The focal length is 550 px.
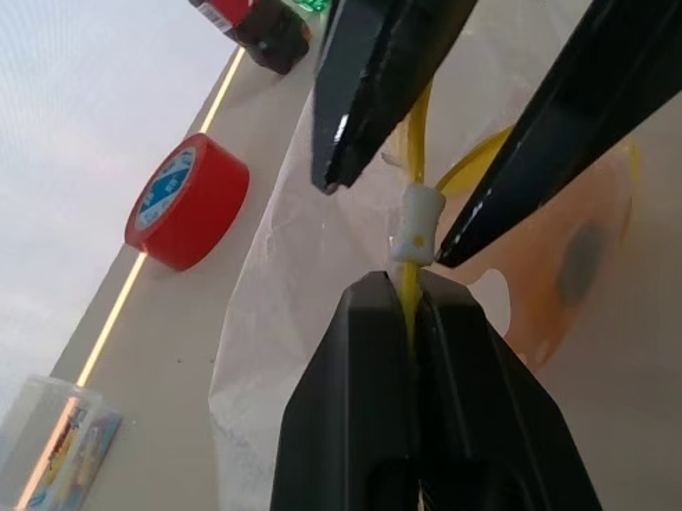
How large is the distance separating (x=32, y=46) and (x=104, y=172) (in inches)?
7.12

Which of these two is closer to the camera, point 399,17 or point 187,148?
point 399,17

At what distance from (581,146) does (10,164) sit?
779mm

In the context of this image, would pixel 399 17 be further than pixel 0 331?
No

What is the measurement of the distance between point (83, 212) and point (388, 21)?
0.769m

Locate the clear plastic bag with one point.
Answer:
[277,324]

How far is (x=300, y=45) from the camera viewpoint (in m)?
0.507

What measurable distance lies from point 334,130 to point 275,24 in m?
0.460

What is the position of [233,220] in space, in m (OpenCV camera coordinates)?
(-0.085, -0.028, 0.435)

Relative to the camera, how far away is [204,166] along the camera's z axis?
42.9 centimetres

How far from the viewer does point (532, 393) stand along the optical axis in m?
0.066

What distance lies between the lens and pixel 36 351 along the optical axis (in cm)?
72.8

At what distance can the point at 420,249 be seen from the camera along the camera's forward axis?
0.086 metres

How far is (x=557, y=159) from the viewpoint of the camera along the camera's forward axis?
0.235 ft

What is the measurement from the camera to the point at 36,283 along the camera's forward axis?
28.36 inches

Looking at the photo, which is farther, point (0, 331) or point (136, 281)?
point (0, 331)

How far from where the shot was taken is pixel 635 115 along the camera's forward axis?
0.228ft

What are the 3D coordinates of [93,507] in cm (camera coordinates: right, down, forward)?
(-15.8, 16.1, 35.0)
